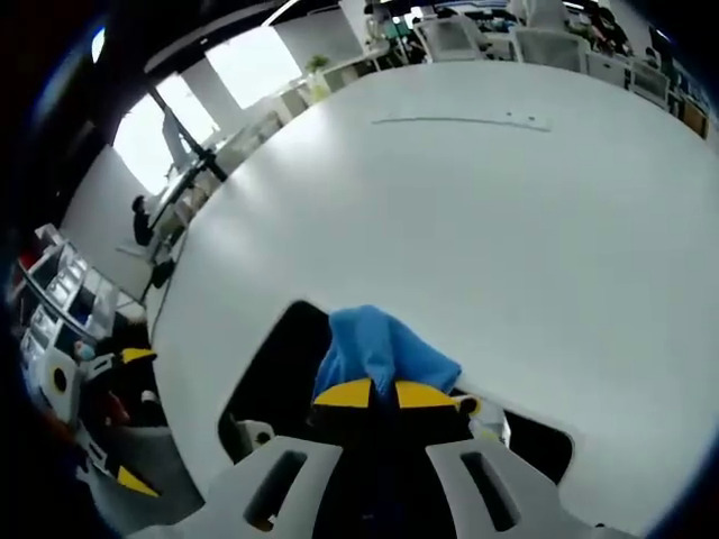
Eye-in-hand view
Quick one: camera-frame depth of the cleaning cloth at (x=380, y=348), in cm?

11.7 centimeters

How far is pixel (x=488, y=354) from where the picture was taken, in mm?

121 millimeters

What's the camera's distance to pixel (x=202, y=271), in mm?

309 millimeters

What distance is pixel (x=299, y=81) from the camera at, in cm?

301.0 centimeters

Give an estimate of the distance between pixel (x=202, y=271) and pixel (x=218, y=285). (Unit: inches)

3.3 inches

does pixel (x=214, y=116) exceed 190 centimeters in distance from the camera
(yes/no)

Yes

